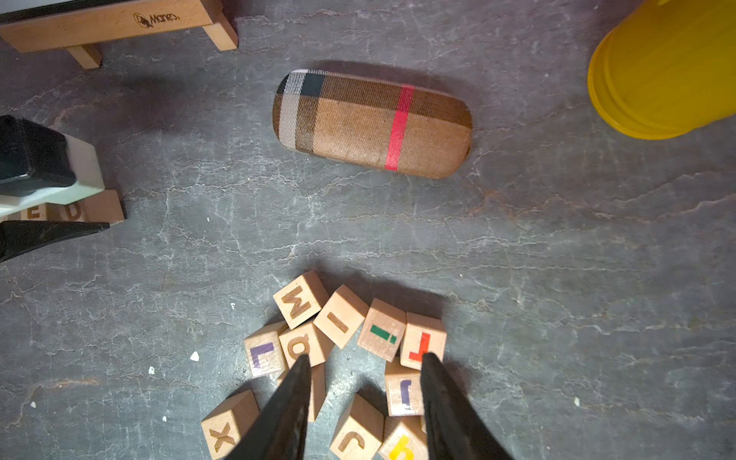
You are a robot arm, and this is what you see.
Q1. What vertical jog, in the gripper frame, puts the fingertips in line with the wooden stand at column 73, row 31? Measure in inches. Round it. Answer in a sentence.
A1. Moving 5 in up aligns it.

Q2. From the wrist cam's point of view, where is the light-wood cube at column 228, row 422 relative to the gripper's aim, horizontally and vertically? Measure in inches. Round it. Answer in a sentence.
A2. Slide 4 in left and 5 in down.

Q3. Is the brown case at column 384, row 125 within a radius of 3 in around the gripper fingertips? Answer yes or no.
A3. No

Q4. Sideways distance, fingertips to the wooden stand at column 73, row 31? Measure in inches. Round it. Answer in a sentence.
A4. My estimate is 10 in left.

Q5. Let me know the depth of the light-wood cube at column 228, row 422. Measure in inches. Round it. Answer in a sentence.
A5. It's roughly 8 in from the lens.

Q6. How far does the hand have to reach forward to get level with the wooden stand at column 73, row 31? Measure in inches. Round it. Tell me briefly.
A6. 8 in in the pointing direction.

